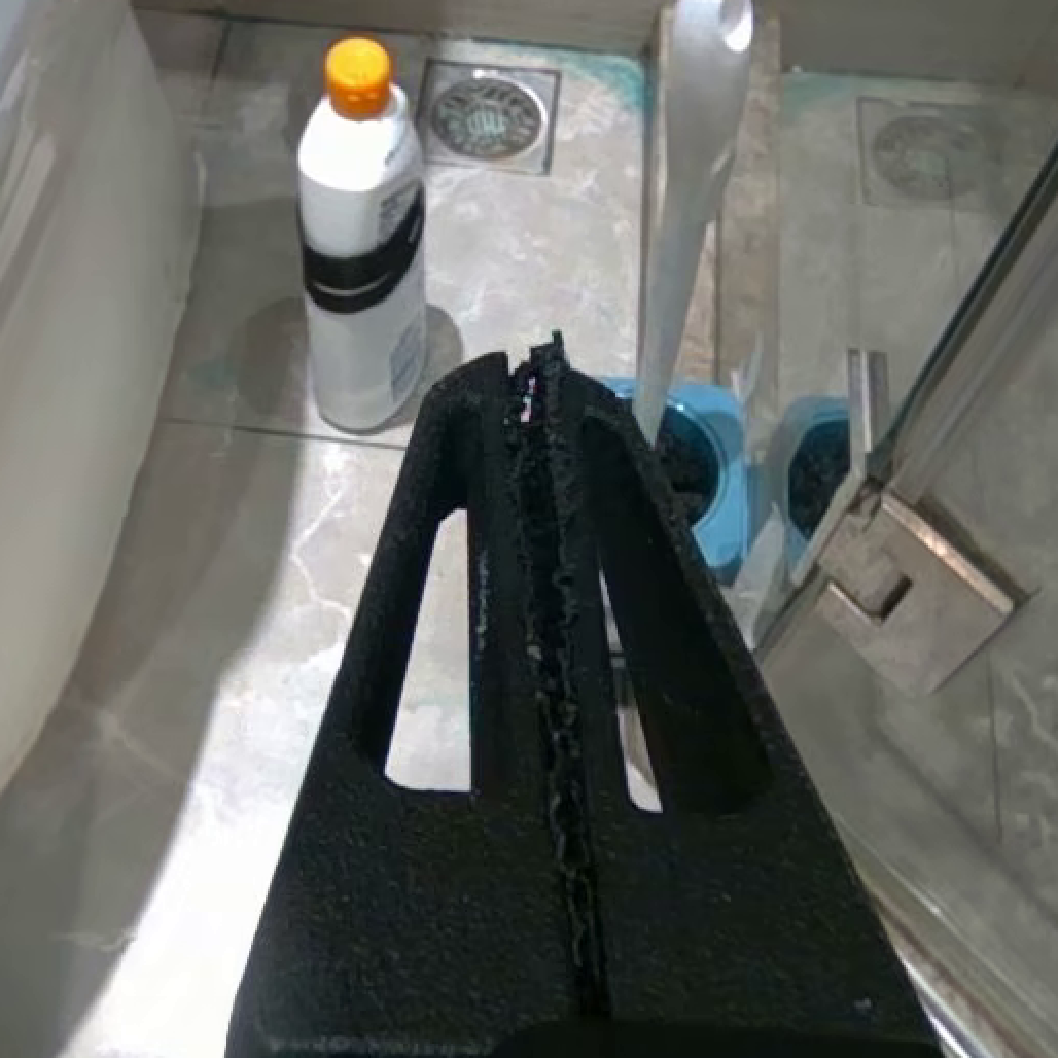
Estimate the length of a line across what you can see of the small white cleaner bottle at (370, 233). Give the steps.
Physical size ≈ 6.7 cm
Opposite edges: (301, 236), (423, 232)
Size in pixels = √((423 - 301)² + (236 - 232)²) = 122 px
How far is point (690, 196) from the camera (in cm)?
45.7
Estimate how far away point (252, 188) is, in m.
0.93
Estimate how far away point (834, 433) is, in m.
0.49
